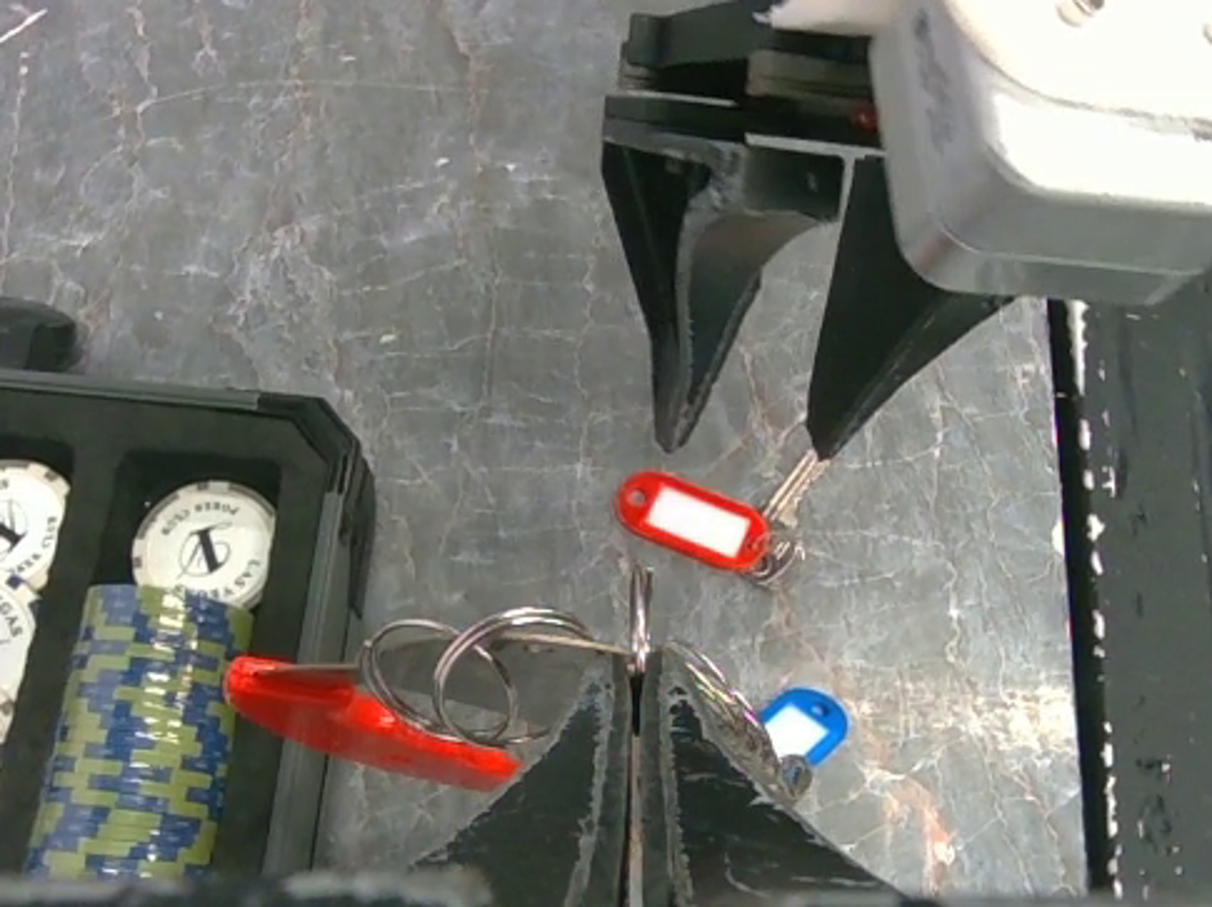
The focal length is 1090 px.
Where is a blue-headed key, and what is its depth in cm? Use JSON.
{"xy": [800, 725], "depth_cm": 31.3}
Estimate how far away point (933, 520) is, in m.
0.349
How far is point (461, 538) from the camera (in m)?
0.332
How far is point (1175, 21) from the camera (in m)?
0.121
